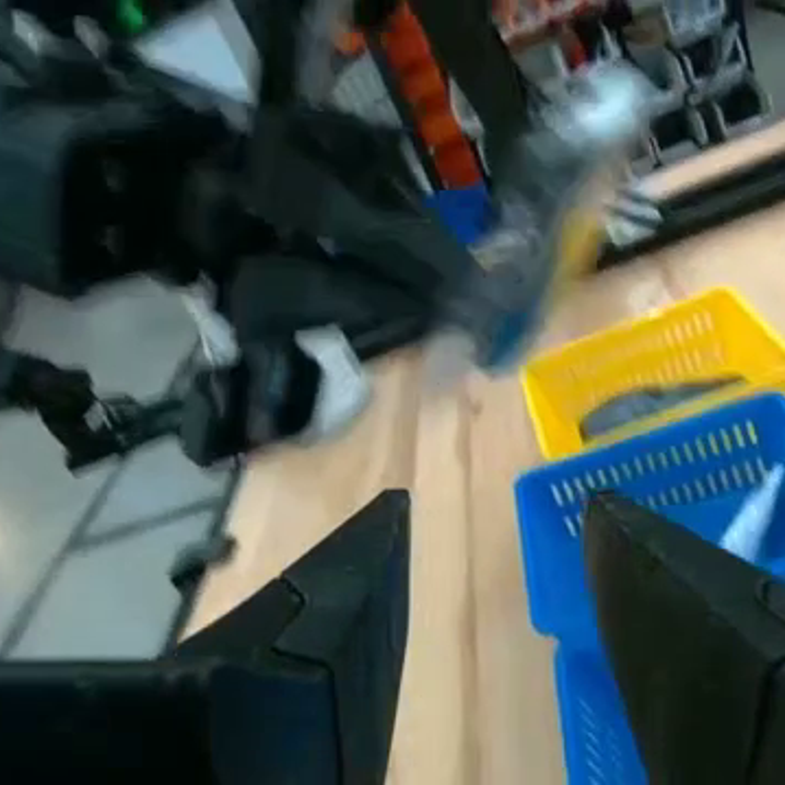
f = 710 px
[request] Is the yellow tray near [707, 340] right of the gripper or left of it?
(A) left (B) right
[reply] B
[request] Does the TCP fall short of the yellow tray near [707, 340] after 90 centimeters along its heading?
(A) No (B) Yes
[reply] A
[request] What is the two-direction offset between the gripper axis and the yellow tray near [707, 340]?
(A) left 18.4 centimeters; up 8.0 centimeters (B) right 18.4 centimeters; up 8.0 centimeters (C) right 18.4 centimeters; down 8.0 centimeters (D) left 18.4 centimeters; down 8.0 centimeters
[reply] C
